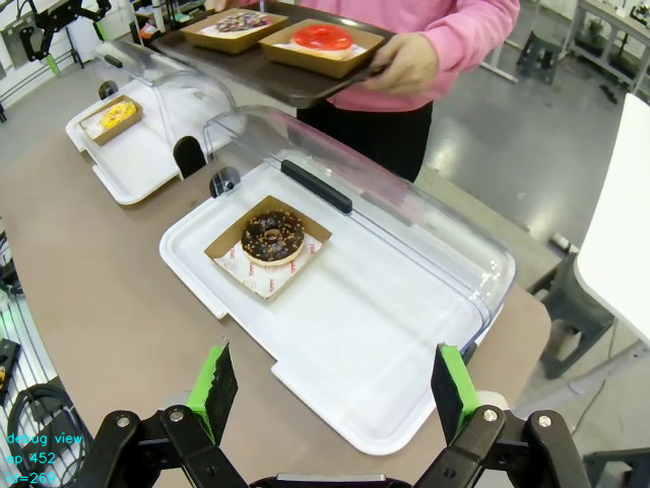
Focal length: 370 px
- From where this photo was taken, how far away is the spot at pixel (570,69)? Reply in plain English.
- The distance between the lens and the spot at pixel (570,69) is 2978 millimetres.
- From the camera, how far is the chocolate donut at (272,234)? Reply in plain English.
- From the lens, the chocolate donut at (272,234) is about 537 millimetres away.
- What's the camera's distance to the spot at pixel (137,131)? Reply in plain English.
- Along the camera's viewing axis, the spot at pixel (137,131) is 737 millimetres out.
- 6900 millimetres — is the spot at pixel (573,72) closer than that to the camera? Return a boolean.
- true
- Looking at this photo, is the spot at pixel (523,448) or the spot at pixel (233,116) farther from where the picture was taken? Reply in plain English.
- As for the spot at pixel (523,448) and the spot at pixel (233,116), the farther away is the spot at pixel (233,116).
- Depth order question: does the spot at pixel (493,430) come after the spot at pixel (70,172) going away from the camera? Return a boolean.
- false
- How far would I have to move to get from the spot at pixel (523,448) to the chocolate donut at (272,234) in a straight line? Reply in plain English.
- Straight-line distance, the spot at pixel (523,448) to the chocolate donut at (272,234): 483 millimetres.
